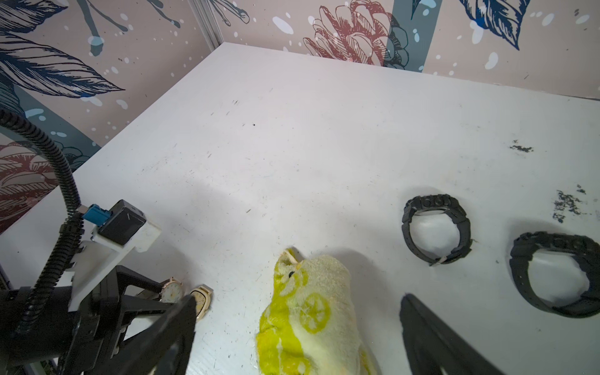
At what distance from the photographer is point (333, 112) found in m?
0.43

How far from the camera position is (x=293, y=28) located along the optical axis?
55.7 cm

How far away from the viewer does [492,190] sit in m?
0.30

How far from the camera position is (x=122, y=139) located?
50.1cm

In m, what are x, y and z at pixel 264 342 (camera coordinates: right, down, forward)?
(-0.033, 0.143, 0.204)

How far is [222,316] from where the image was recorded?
27.3 centimetres

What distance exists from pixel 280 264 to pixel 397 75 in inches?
17.35

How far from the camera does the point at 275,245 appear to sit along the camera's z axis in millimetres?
309

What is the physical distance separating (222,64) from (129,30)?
221mm

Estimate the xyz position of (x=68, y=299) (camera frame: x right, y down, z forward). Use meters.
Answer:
(-0.203, 0.094, 0.186)

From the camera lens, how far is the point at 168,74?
63.5 centimetres

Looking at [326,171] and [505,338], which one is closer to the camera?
[505,338]

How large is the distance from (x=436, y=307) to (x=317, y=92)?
414mm

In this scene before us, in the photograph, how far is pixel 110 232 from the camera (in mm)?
197

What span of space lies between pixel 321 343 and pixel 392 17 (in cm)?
54.7

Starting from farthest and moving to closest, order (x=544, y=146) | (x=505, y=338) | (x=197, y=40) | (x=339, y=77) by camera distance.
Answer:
(x=197, y=40) → (x=339, y=77) → (x=544, y=146) → (x=505, y=338)

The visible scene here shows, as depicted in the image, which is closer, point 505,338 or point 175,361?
point 175,361

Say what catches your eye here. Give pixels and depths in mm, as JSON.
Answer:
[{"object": "cloth", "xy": [308, 312], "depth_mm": 194}]
